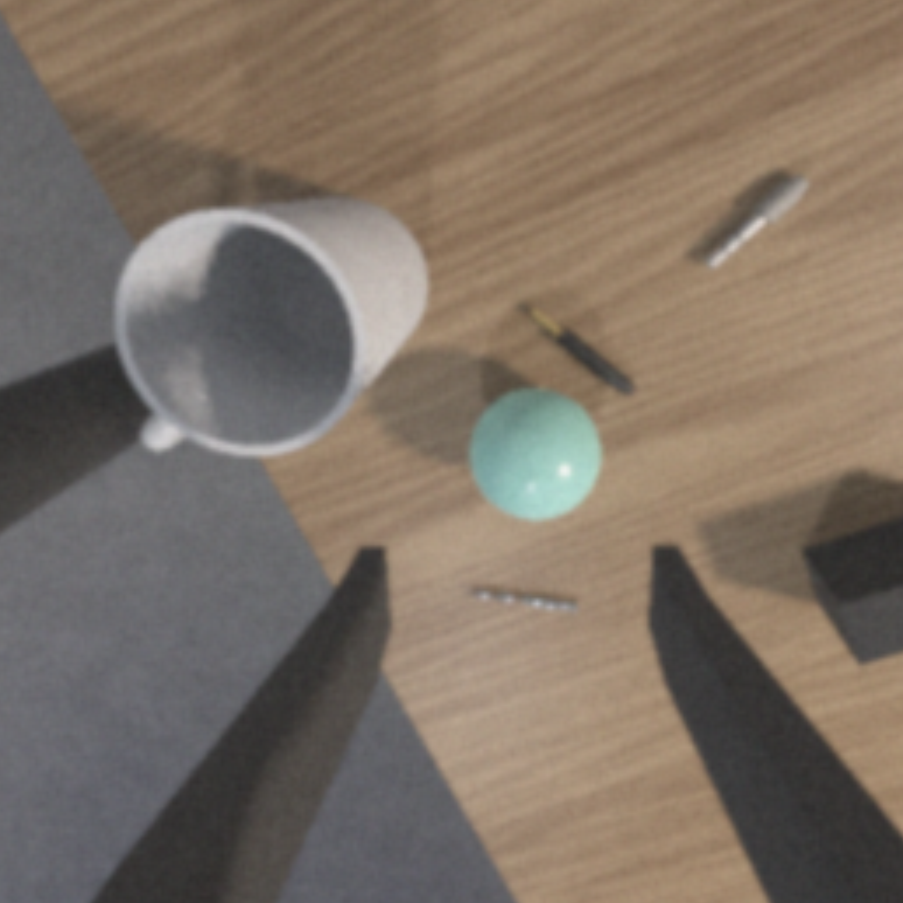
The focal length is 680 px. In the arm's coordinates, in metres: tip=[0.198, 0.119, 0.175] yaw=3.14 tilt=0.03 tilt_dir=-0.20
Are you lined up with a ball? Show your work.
Ball: at (533, 453)
Spot straight below the gripper: (527, 422)
Gap right in the image ~ 0.002 m
Gap up in the image ~ -0.010 m
Image right, in the arm's axes = (cos(yaw), sin(yaw)) = (cos(3.14), sin(3.14)) = (-1.000, 0.002)
Image up, in the arm's axes = (-sin(yaw), cos(yaw)) = (-0.002, -1.000)
Move = gap right * image right + gap up * image up = 0.002 * (-1.000, 0.002) + (-0.010) * (-0.002, -1.000) = (-0.002, 0.010) m
Target = tip + move = (0.198, 0.119) + (-0.002, 0.010) = (0.196, 0.129) m
Distance to move = sqrt((-0.002)**2 + 0.010**2) = 0.010 m
Lined up (within 0.02 m)? 0.010 < 0.02, so yes
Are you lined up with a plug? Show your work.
Plug: at (586, 355)
Spot straight below the gripper: (527, 422)
Gap right in the image ~ 0.025 m
Gap up in the image ~ 0.018 m
Image right, in the arm's axes = (cos(yaw), sin(yaw)) = (cos(3.14), sin(3.14)) = (-1.000, 0.002)
Image up, in the arm's axes = (-sin(yaw), cos(yaw)) = (-0.002, -1.000)
Move = gap right * image right + gap up * image up = 0.025 * (-1.000, 0.002) + 0.018 * (-0.002, -1.000) = (-0.025, -0.018) m
Target = tip + move = (0.198, 0.119) + (-0.025, -0.018) = (0.173, 0.101) m
Distance to move = sqrt((-0.025)**2 + (-0.018)**2) = 0.031 m
Lined up (within 0.02 m)? 0.031 >= 0.02, so no
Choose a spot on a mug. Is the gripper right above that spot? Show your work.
Mug: at (264, 320)
Spot straight below the gripper: (527, 422)
Gap right in the image ~ -0.113 m
Gap up in the image ~ 0.037 m
Image right, in the arm's axes = (cos(yaw), sin(yaw)) = (cos(3.14), sin(3.14)) = (-1.000, 0.002)
Image up, in the arm's axes = (-sin(yaw), cos(yaw)) = (-0.002, -1.000)
Move = gap right * image right + gap up * image up = -0.113 * (-1.000, 0.002) + 0.037 * (-0.002, -1.000) = (0.113, -0.037) m
Target = tip + move = (0.198, 0.119) + (0.113, -0.037) = (0.311, 0.082) m
Distance to move = sqrt(0.113**2 + (-0.037)**2) = 0.119 m
Lined up (within 0.02 m)? 0.119 >= 0.02, so no
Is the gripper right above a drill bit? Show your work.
Drill bit: at (526, 600)
Spot straight below the gripper: (527, 422)
Gap right in the image ~ -0.002 m
Gap up in the image ~ -0.113 m
Image right, in the arm's axes = (cos(yaw), sin(yaw)) = (cos(3.14), sin(3.14)) = (-1.000, 0.002)
Image up, in the arm's axes = (-sin(yaw), cos(yaw)) = (-0.002, -1.000)
Move = gap right * image right + gap up * image up = -0.002 * (-1.000, 0.002) + (-0.113) * (-0.002, -1.000) = (0.002, 0.113) m
Target = tip + move = (0.198, 0.119) + (0.002, 0.113) = (0.200, 0.232) m
Distance to move = sqrt(0.002**2 + 0.113**2) = 0.113 m
Lined up (within 0.02 m)? 0.113 >= 0.02, so no
